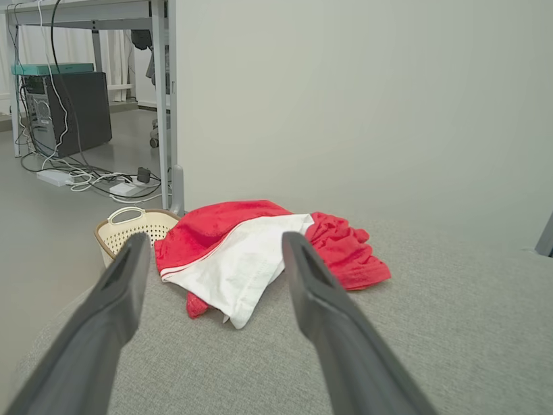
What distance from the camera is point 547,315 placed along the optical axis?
34.6 centimetres

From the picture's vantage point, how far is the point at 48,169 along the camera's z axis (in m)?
1.615

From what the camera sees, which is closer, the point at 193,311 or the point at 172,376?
the point at 172,376

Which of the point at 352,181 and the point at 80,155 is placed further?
the point at 80,155

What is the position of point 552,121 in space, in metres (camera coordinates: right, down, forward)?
(0.537, -0.167, 0.717)

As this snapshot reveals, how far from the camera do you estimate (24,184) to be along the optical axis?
1476 mm

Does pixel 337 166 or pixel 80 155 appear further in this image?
pixel 80 155

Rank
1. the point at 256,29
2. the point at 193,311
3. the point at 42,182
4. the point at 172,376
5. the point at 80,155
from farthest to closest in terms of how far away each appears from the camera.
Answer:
1. the point at 80,155
2. the point at 42,182
3. the point at 256,29
4. the point at 193,311
5. the point at 172,376

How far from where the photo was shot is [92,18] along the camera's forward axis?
1.199 metres

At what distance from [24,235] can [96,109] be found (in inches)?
49.01

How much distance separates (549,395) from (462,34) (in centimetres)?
69.0

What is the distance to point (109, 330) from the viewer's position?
65mm

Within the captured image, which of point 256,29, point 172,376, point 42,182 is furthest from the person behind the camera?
point 42,182

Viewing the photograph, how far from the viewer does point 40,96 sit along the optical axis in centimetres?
162.6

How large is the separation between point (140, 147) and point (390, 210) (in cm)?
186.8

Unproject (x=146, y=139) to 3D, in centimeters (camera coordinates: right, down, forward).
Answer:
(-97.6, -51.5, 240.7)

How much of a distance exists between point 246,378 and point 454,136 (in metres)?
0.734

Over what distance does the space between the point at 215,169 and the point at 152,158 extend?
111.7 cm

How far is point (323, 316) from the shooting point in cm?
7.8

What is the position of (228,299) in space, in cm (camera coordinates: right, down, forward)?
(-4.2, 8.1, 28.6)

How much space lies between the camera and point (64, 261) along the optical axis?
989mm

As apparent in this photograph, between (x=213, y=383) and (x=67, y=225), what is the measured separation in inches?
48.07

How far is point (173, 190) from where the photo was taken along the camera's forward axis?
3.779ft
